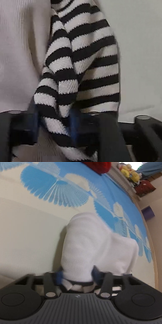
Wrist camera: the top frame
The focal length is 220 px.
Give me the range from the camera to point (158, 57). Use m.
The camera is 0.178 meters from point (158, 57).
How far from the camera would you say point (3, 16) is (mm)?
Somewhere near 135 millimeters.
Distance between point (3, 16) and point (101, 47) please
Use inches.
Around 2.8 inches, point to point.
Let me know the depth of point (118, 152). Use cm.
Point (118, 152) sits about 7.0 centimeters away.
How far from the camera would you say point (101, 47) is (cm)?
Depth: 16.0 centimeters.
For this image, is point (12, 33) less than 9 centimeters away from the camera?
nope
